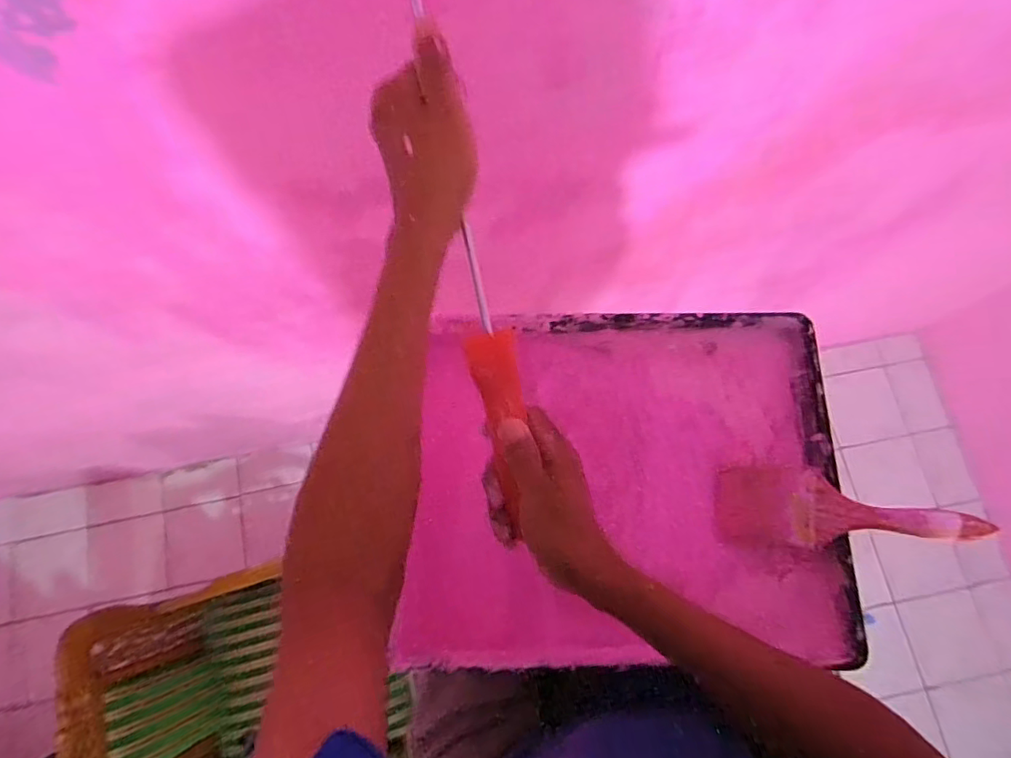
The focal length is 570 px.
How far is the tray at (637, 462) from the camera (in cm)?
49.3
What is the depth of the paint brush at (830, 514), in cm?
44.7
